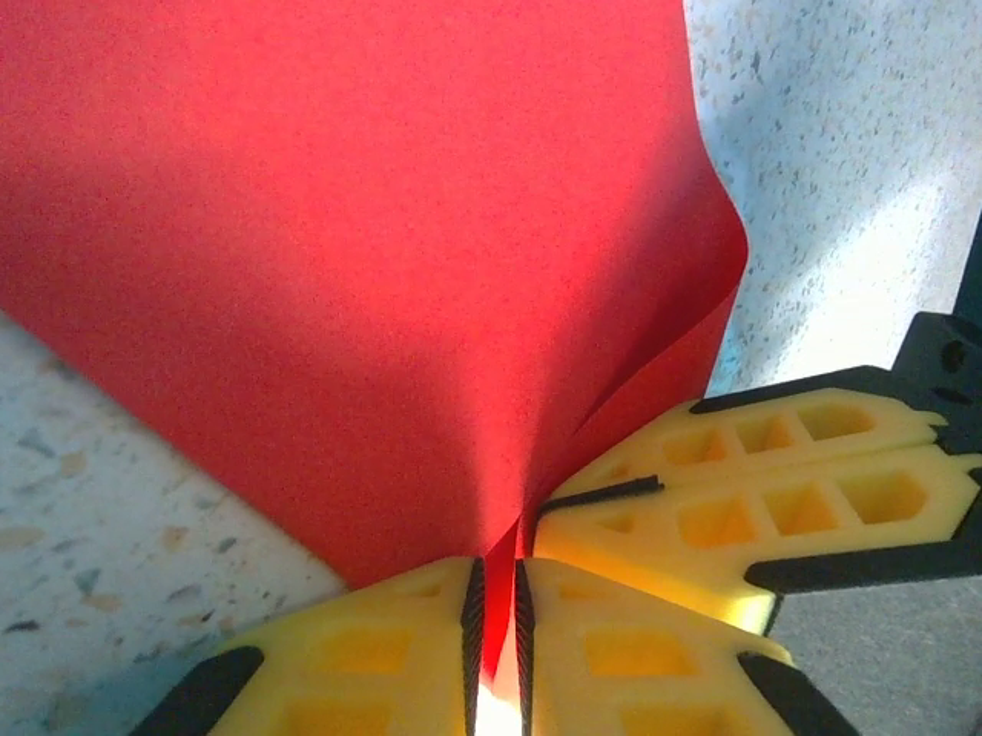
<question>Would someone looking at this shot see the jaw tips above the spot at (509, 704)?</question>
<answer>yes</answer>
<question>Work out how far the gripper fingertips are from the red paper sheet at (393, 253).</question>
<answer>5.4 cm</answer>
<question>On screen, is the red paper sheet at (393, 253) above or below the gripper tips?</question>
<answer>above</answer>
